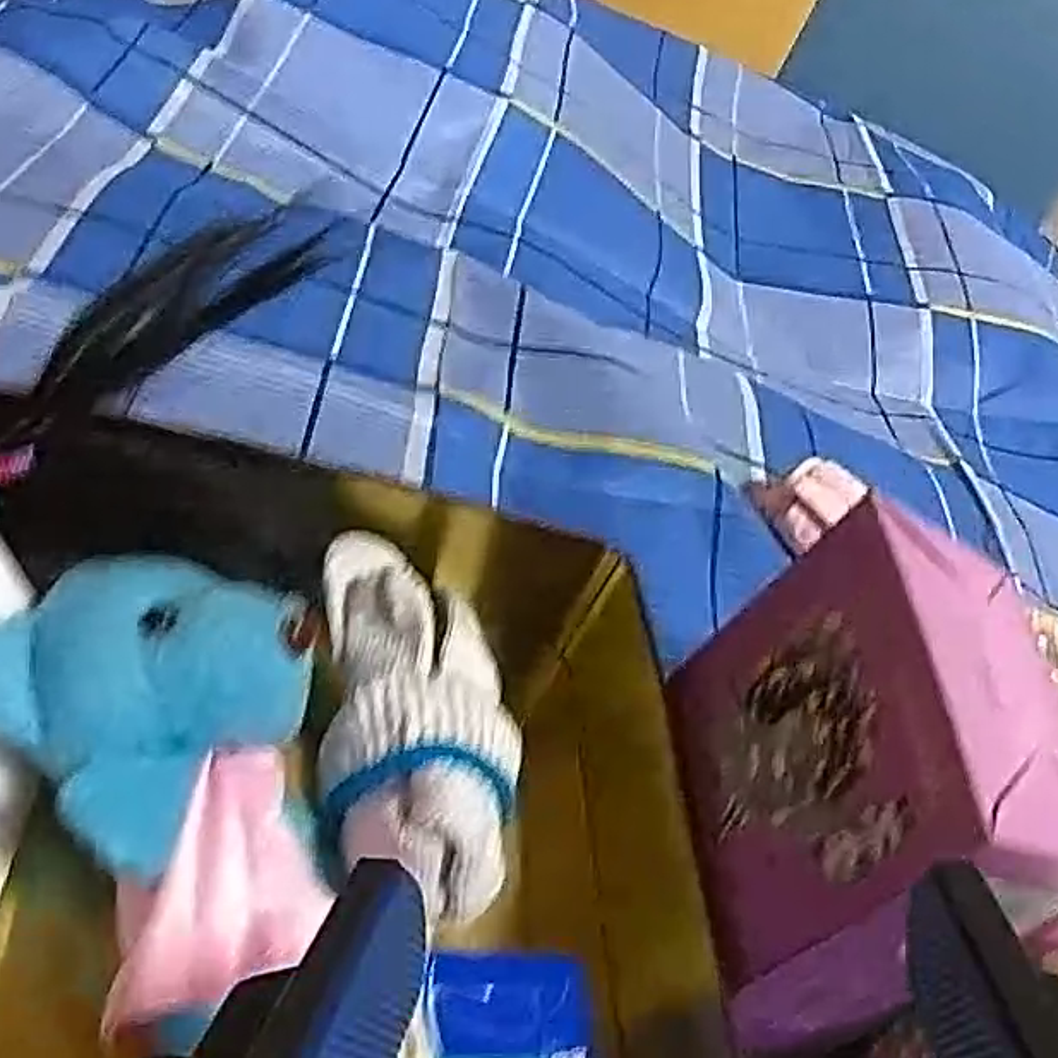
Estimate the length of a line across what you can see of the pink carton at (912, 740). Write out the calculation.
Actual span ≈ 9.8 cm
Opposite edges: (699, 833), (1053, 680)
Span in pixels = √((1053 - 699)² + (833 - 680)²) = 386 px
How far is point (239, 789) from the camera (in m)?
0.214
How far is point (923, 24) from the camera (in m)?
0.945
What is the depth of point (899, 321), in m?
0.732
